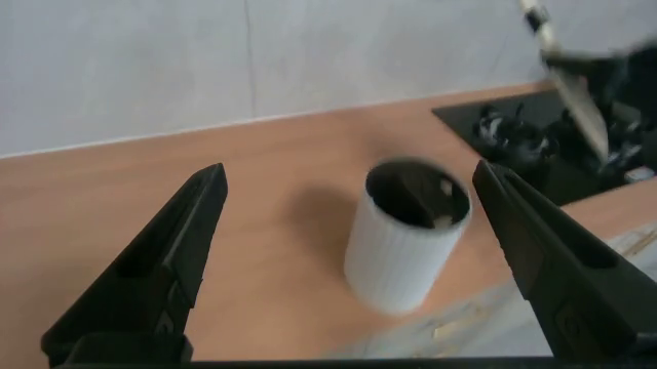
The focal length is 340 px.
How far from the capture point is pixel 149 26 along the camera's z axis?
2.103 feet

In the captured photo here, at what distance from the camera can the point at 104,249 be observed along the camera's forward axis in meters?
0.559

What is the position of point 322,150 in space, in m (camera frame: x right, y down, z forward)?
(-0.005, -0.094, 0.816)

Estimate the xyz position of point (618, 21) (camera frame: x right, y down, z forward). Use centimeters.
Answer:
(109.4, -62.5, 123.1)

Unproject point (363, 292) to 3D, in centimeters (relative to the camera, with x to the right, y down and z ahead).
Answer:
(6.1, 16.2, 52.5)

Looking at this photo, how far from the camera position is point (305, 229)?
0.636 m

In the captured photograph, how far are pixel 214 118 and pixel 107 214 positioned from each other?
1.108 ft

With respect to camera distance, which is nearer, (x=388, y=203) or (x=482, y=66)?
(x=388, y=203)

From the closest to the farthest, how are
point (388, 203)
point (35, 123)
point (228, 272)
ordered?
point (388, 203) → point (228, 272) → point (35, 123)

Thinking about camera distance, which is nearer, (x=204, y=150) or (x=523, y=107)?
(x=204, y=150)

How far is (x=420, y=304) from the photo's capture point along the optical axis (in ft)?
1.770

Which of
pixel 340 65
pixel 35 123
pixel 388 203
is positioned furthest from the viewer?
pixel 340 65

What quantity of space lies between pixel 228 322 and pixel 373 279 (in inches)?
8.73

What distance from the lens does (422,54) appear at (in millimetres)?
980

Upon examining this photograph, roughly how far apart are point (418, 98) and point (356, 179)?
498 millimetres

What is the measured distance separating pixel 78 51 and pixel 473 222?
83.4cm

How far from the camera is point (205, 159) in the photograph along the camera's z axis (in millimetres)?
727

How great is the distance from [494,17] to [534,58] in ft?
1.128

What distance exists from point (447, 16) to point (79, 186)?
3.221ft

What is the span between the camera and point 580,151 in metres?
0.946

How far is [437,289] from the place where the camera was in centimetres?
57.1

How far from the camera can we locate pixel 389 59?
939 millimetres

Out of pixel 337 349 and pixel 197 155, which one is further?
pixel 197 155
